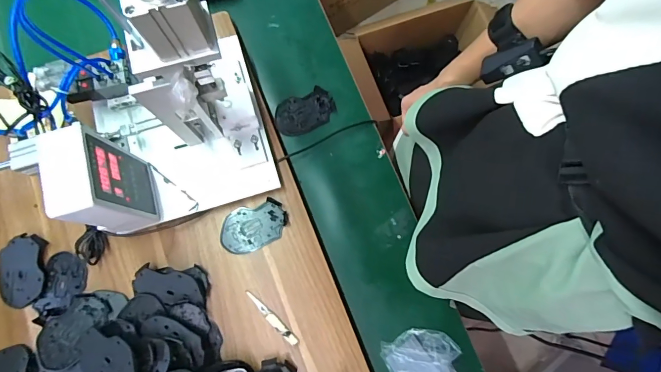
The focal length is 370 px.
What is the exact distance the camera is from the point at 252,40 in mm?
738

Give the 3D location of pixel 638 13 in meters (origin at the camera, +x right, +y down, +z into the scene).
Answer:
(0.222, -0.125, 0.267)

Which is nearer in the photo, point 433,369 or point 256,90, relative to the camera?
point 433,369

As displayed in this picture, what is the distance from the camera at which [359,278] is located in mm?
638

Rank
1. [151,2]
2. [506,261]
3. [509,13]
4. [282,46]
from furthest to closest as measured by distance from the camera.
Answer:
[282,46] > [509,13] > [506,261] > [151,2]

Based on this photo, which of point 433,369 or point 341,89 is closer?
point 433,369

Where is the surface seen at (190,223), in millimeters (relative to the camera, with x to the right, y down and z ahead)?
(-243, 66, 645)

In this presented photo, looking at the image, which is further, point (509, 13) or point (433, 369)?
point (433, 369)

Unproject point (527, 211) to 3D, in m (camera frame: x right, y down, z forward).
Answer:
(0.193, 0.025, 0.364)

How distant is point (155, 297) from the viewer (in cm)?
60.2

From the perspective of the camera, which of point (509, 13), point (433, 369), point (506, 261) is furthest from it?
point (433, 369)

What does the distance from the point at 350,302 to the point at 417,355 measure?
0.434 ft

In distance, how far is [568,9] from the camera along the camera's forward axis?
38.7 centimetres

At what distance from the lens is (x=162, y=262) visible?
625 mm

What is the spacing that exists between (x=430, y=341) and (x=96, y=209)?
1.757 ft

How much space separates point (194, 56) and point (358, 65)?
0.911 m

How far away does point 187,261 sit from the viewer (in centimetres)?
62.3

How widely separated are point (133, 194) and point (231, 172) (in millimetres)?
152

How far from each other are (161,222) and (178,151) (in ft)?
0.407

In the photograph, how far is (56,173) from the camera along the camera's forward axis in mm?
452

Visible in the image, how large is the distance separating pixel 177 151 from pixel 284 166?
185 mm

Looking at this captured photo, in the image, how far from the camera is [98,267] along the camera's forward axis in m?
0.622

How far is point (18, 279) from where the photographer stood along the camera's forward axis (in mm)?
606
